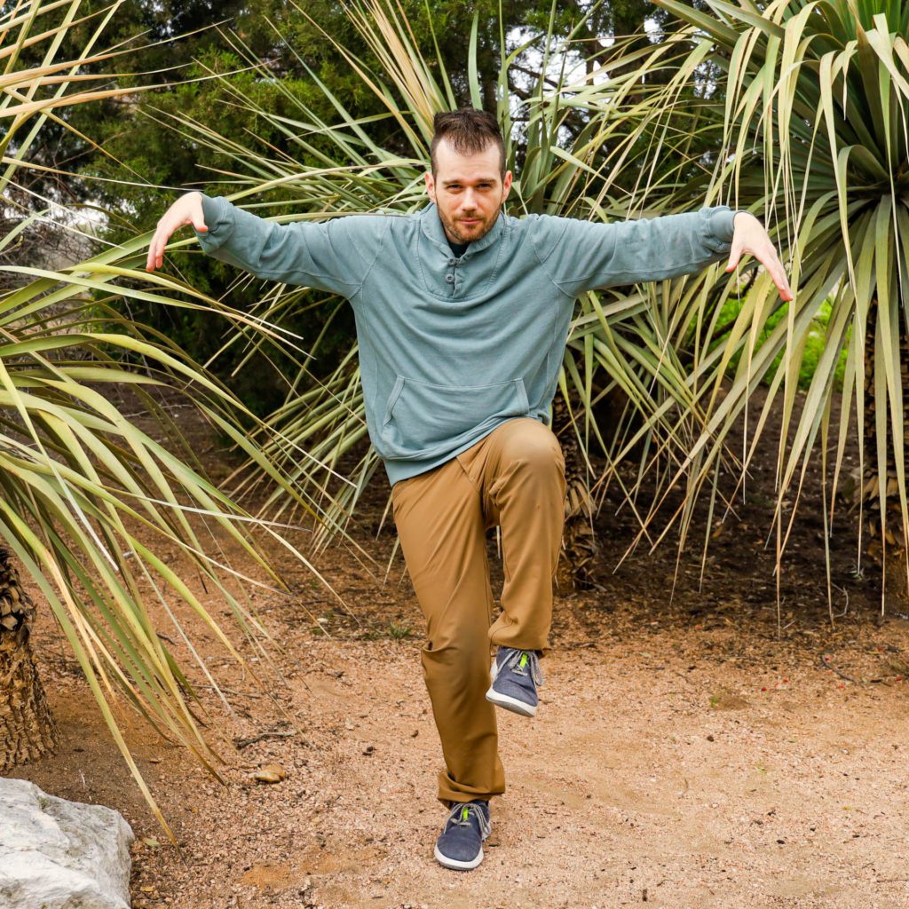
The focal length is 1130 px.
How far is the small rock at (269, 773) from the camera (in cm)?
310.2
